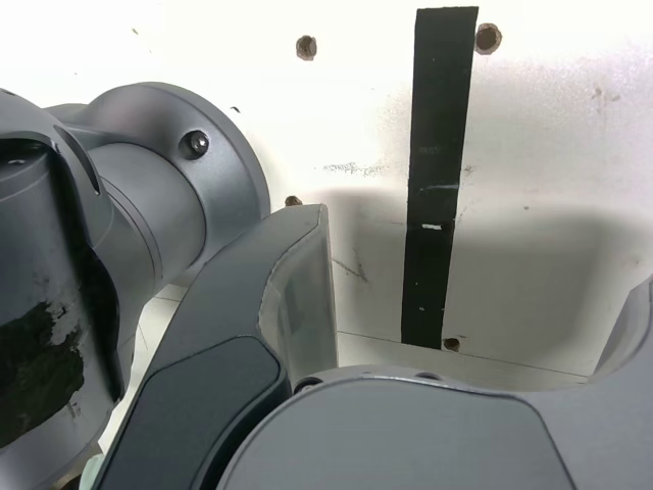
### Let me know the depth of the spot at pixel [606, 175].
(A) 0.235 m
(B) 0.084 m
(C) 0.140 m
C

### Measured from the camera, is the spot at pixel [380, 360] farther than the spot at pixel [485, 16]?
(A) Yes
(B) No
A

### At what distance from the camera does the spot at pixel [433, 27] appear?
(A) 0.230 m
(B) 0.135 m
B

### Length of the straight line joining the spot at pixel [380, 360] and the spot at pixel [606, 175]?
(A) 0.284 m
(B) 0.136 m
B

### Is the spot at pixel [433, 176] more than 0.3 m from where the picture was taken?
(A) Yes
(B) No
B

